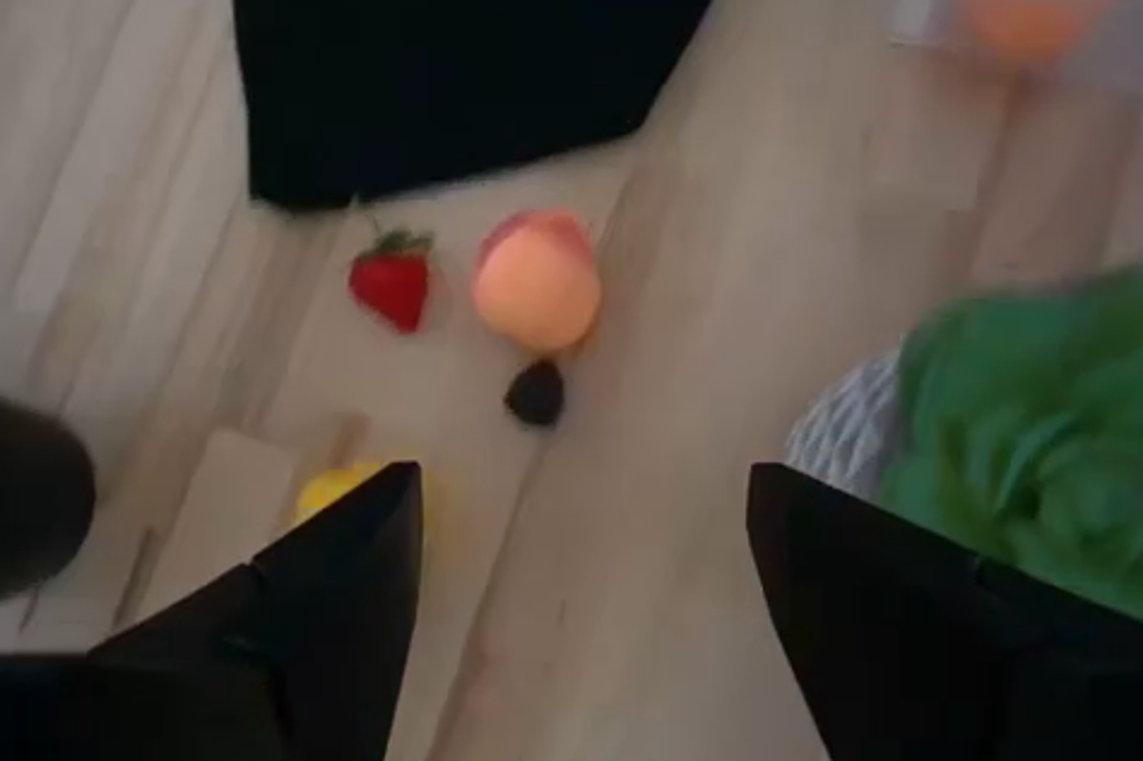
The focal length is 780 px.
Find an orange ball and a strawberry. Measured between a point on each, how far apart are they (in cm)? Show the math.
Orange ball: pixel (540, 278), depth ≈ 28.1 cm
Strawberry: pixel (388, 270), depth ≈ 30.6 cm
Gap across the image ≈ 5.9 cm
Depth gap = 30.6 - 28.1 = 2.5 cm
Total distance = sqrt(gap across the image^2 + depth gap^2) = sqrt(5.9^2 + 2.5^2) = 6.4 cm
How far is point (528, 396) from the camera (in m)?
0.302
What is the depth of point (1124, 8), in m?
0.254
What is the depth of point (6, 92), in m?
0.373
